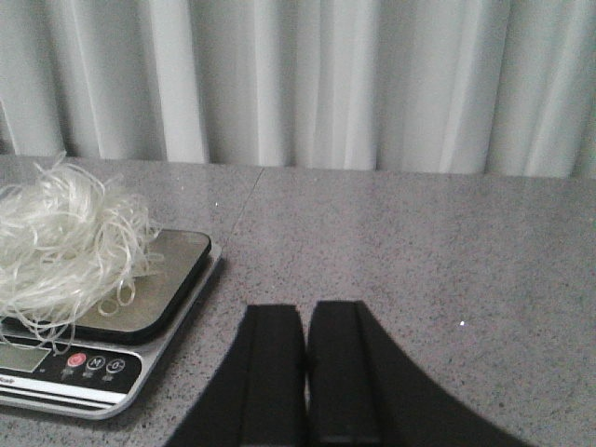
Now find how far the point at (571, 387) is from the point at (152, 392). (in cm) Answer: 30.0
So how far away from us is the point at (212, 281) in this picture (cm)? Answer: 44.3
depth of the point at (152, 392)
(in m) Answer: 0.328
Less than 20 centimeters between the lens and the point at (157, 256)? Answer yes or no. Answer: No
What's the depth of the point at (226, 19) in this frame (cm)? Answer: 65.4
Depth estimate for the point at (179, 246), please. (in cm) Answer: 42.9
